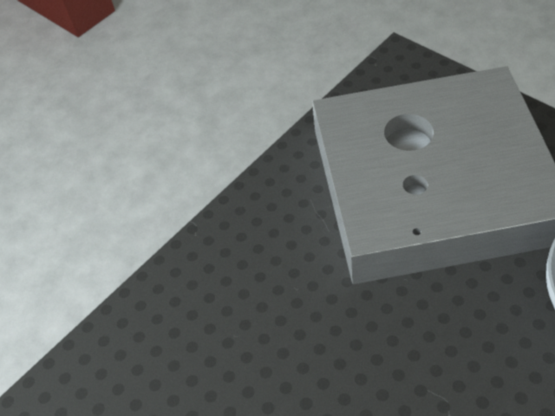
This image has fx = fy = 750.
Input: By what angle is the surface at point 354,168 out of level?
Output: Roughly 0°
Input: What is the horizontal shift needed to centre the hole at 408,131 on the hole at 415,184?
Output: Roughly 6.8 centimeters
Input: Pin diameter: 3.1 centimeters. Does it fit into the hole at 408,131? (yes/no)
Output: Yes
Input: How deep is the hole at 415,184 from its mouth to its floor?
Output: Roughly 1.5 centimeters
